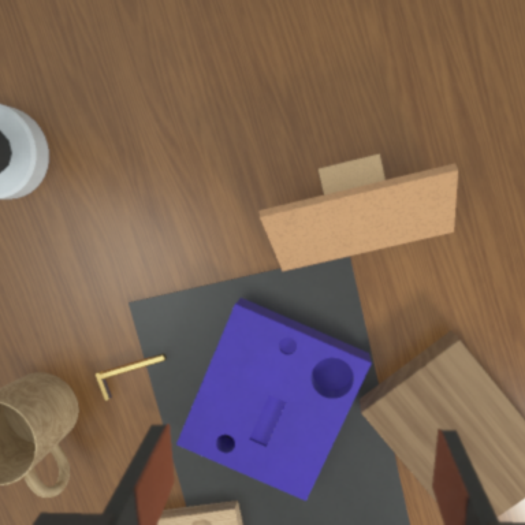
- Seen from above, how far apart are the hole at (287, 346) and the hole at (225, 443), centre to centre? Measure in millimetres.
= 118
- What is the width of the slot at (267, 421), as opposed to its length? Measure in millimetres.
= 18
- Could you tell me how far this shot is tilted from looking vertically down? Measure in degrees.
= 11
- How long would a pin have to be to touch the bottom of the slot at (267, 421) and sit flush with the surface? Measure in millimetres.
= 4
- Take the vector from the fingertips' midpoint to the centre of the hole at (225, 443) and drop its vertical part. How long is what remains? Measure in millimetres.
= 196
